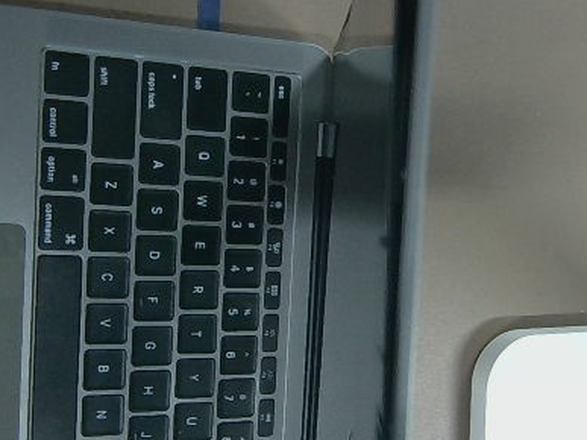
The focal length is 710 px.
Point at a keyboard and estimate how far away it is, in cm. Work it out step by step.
Position in the image: (163, 220)
Opposite edges: (34, 319), (279, 331)
Size in pixels = sqrt((279 - 34)^2 + (331 - 319)^2) = 245 px
Real size ≈ 10.3 cm
Depth = focal length * real size / size in pixels = 710 * 10.3 / 245 = 29.8 cm
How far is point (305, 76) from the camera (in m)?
0.320
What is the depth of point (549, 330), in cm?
38.0
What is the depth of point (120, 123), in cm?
29.1
